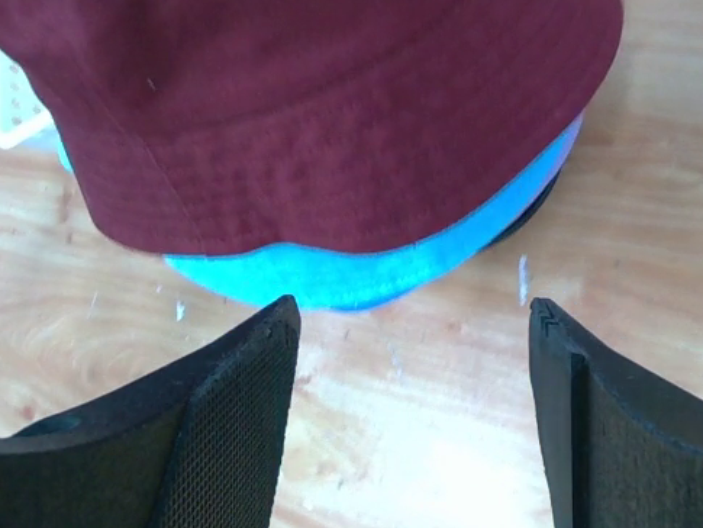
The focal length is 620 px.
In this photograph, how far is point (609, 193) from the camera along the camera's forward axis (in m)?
0.313

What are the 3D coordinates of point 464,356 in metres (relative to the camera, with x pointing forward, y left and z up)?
(0.346, -0.064, -0.051)

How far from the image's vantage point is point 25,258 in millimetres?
572

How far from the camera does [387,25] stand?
6.28 inches

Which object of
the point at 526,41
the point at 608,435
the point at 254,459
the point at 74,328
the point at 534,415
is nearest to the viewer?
the point at 608,435

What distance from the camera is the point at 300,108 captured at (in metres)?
0.168

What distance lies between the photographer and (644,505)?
2.52 inches

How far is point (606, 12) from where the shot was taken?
0.195 m

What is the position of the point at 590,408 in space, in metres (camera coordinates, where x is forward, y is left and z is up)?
(0.086, -0.034, -0.021)

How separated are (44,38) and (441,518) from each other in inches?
11.46

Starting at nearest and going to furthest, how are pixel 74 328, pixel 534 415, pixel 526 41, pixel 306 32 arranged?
pixel 306 32, pixel 526 41, pixel 534 415, pixel 74 328

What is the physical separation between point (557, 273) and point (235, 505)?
0.255 metres

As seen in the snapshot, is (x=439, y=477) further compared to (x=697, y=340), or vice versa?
(x=439, y=477)

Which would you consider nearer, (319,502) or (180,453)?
(180,453)

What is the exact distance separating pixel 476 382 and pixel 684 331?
11.3 cm

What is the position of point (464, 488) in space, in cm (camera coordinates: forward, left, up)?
(33.7, -6.2, -12.1)

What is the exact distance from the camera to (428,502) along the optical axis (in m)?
0.347

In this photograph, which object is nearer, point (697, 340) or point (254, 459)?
point (254, 459)

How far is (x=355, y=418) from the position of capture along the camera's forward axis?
1.240 ft

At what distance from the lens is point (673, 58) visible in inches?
11.95

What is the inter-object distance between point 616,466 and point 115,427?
0.060m

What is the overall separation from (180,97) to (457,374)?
0.760ft

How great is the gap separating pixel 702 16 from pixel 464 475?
0.276 m
